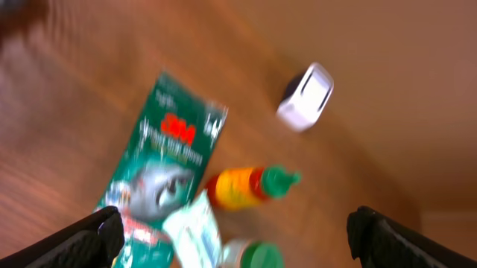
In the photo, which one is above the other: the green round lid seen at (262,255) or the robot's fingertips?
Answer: The robot's fingertips
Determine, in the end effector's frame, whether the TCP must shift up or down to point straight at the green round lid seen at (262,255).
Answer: Down
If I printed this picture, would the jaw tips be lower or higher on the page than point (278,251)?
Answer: Higher
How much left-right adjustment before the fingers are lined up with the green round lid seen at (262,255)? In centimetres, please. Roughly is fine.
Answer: Right: 3 cm
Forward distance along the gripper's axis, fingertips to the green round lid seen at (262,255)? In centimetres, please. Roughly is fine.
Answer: Approximately 16 cm
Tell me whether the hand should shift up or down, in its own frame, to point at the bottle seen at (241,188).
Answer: Down
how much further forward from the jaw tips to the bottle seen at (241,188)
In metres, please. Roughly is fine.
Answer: Approximately 0.19 m
